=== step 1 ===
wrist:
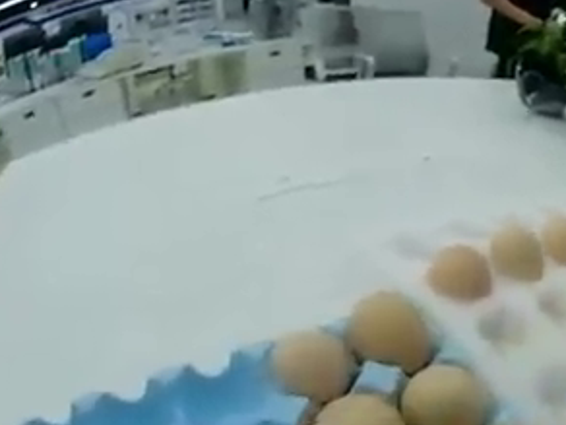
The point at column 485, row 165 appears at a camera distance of 508 mm.
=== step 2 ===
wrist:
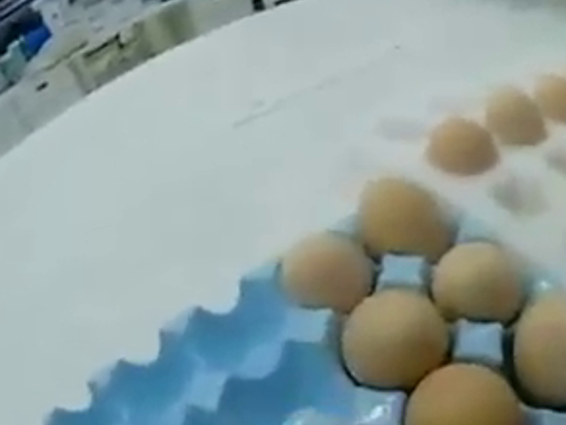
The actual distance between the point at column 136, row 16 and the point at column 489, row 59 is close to 2736 mm.
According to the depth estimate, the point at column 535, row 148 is 223 mm from the camera.
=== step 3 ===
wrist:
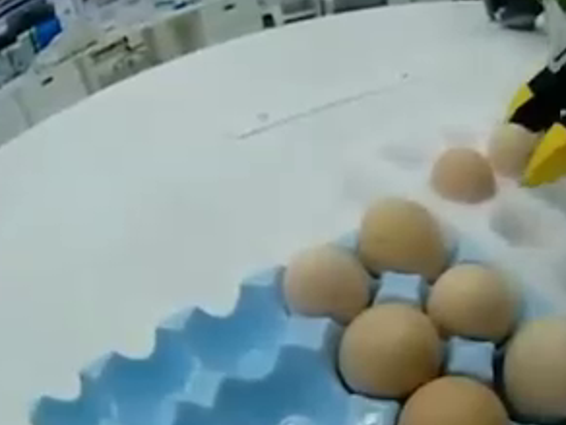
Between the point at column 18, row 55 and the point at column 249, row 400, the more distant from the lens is the point at column 18, row 55.
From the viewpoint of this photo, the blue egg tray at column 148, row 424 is 149 mm away.
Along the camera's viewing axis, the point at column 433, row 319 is 158 mm out.
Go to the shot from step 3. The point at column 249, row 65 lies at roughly 704 mm from the camera.
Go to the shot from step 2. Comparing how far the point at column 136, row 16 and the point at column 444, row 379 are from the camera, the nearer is the point at column 444, row 379.
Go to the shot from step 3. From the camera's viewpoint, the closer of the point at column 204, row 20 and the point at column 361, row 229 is the point at column 361, row 229.
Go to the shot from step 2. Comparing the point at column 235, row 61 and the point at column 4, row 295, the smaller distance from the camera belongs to the point at column 4, row 295.
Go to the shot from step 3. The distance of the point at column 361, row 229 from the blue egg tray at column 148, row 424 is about 135 mm.
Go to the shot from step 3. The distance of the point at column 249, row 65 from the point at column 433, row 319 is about 639 mm.
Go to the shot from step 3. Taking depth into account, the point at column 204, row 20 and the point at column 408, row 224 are 2731 mm apart.
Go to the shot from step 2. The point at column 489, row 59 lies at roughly 425 mm from the camera.
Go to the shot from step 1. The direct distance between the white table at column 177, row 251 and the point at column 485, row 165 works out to 404 mm.
